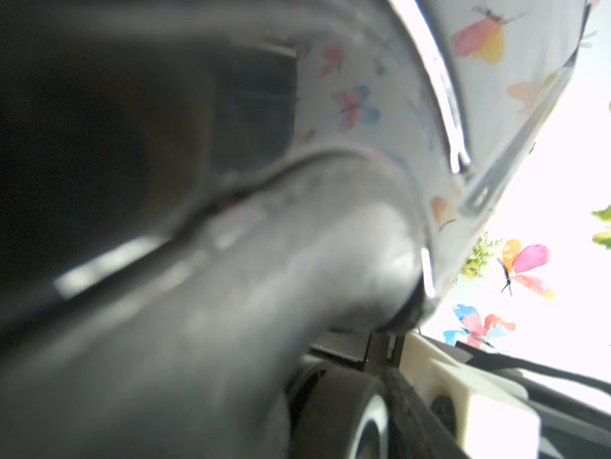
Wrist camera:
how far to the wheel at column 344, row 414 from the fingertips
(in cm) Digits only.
3.3

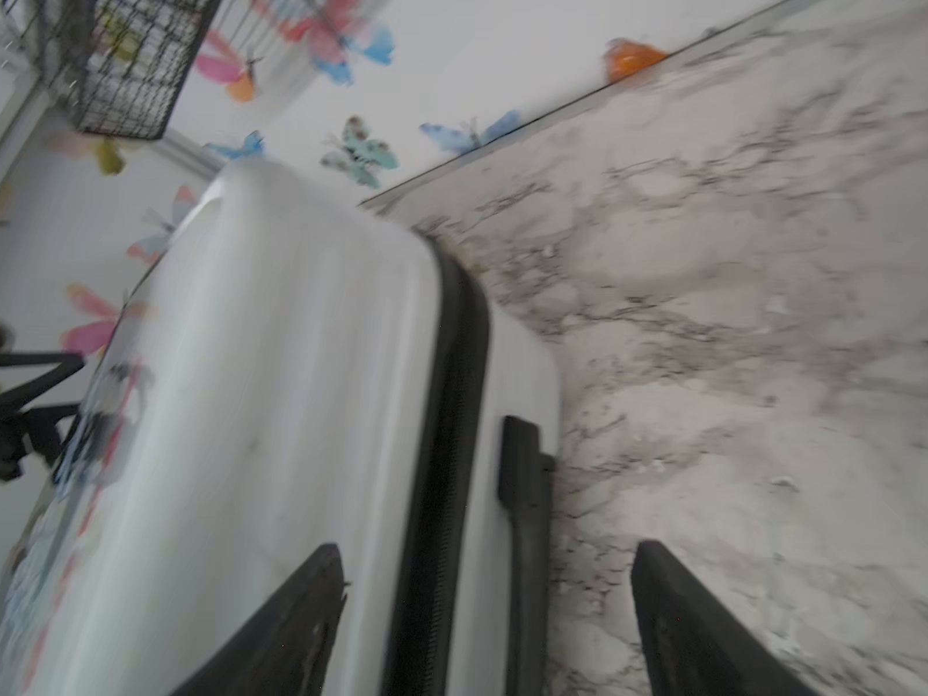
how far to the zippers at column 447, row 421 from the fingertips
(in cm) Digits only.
9.9

